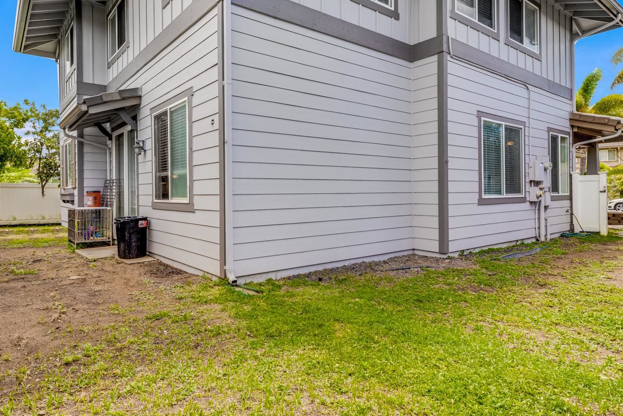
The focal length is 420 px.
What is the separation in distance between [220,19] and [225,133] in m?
1.44

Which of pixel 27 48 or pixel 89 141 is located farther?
pixel 27 48

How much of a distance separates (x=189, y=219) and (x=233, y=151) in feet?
4.80

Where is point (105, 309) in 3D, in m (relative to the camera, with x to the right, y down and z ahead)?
(-2.21, 1.08, 4.45)

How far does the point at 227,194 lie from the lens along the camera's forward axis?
17.2 ft

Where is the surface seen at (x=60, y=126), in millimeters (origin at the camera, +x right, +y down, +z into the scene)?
(-7094, -2309, 11508)

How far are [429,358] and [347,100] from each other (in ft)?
14.4

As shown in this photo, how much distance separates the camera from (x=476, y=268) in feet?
21.7

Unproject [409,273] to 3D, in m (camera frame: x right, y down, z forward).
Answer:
(1.40, 0.94, 6.24)

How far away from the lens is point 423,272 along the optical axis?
6317 mm

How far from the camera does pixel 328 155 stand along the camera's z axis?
6350 millimetres

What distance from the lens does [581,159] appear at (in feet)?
55.9

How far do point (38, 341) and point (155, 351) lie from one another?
1.09 metres

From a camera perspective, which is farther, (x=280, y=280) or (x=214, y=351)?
(x=280, y=280)

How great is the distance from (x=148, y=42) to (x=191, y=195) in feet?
11.5

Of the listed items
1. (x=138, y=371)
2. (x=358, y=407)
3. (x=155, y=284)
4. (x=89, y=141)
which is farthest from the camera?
(x=89, y=141)

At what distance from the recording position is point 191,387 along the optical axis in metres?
2.74

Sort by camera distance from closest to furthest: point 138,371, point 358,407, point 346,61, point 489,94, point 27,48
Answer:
point 358,407 < point 138,371 < point 346,61 < point 489,94 < point 27,48

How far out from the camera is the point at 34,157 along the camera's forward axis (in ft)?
60.5

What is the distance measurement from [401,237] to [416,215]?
53cm

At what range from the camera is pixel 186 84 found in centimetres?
610

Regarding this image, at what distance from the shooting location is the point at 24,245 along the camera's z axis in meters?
9.21
